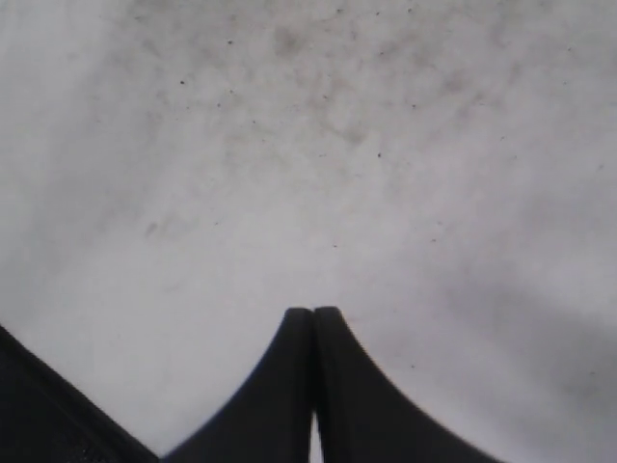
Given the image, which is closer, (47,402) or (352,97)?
(352,97)

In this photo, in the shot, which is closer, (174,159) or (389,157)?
(389,157)

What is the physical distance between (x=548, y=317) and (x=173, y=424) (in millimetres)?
215

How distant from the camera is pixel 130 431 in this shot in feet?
0.963

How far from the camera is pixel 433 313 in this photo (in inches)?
9.03

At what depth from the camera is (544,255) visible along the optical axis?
21.2 cm

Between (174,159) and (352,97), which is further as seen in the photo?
(174,159)

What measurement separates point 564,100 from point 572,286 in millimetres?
82

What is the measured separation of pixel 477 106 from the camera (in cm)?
22.3

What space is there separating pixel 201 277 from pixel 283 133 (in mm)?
97

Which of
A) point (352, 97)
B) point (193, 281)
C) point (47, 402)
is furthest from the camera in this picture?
point (47, 402)

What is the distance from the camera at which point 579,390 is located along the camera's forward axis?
0.677ft

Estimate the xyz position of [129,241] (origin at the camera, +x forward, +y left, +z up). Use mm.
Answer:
(297, 114, -19)

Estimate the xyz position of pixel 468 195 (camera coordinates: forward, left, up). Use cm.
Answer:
(22.5, -7.4, 0.7)

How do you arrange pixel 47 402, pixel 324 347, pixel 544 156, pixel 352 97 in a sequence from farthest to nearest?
1. pixel 47 402
2. pixel 352 97
3. pixel 544 156
4. pixel 324 347

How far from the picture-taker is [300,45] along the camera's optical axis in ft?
0.842

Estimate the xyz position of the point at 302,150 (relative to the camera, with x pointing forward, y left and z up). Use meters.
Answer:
(0.256, 0.005, 0.033)

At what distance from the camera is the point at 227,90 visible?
273 millimetres

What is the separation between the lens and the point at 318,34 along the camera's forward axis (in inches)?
9.96

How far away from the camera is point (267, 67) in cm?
26.4

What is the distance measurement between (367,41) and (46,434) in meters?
0.317

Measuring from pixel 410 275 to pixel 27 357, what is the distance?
0.269m

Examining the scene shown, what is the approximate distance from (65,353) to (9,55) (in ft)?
0.694
